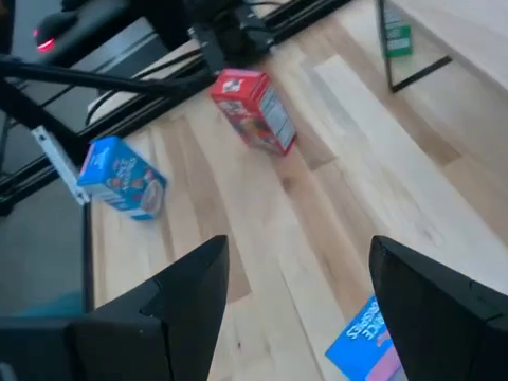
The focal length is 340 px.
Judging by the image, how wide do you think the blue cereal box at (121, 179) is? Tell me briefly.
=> I'd put it at 80 millimetres.
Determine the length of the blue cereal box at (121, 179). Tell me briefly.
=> Around 126 millimetres long.
